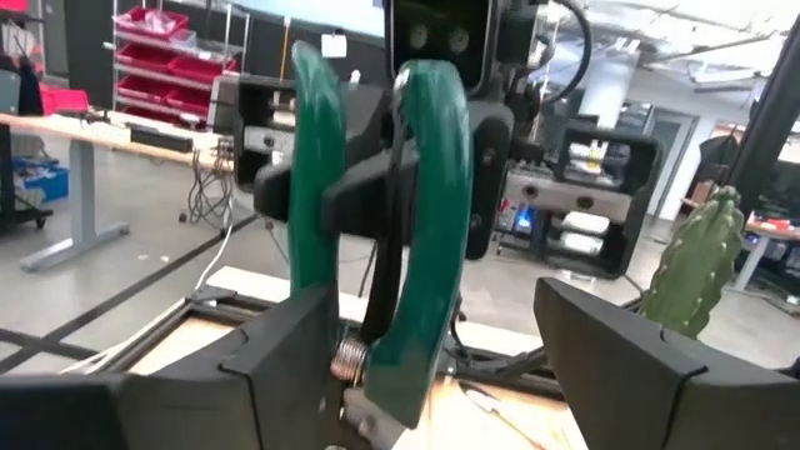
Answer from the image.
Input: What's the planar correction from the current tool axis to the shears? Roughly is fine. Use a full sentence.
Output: The in-plane displacement between the gripper axis and the shears amounts to 0.01 m left and 0.03 m up.
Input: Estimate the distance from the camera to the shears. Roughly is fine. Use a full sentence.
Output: The distance from the camera to the shears is 0.10 m.
